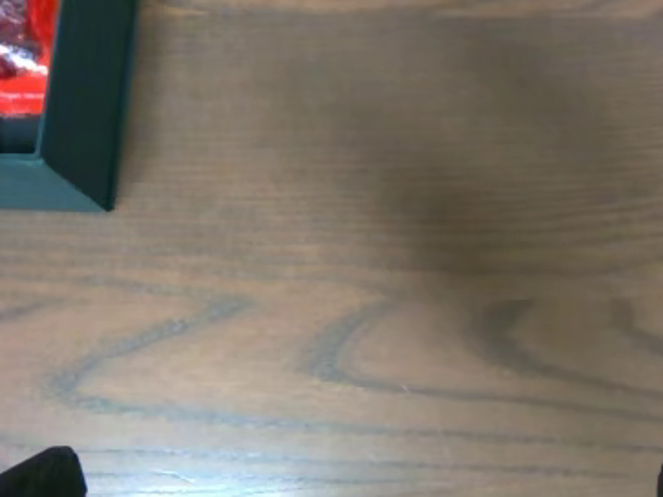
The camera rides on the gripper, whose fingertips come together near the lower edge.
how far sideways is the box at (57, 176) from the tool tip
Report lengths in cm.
left: 14.0 cm

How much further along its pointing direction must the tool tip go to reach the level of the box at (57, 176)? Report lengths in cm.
roughly 19.1 cm

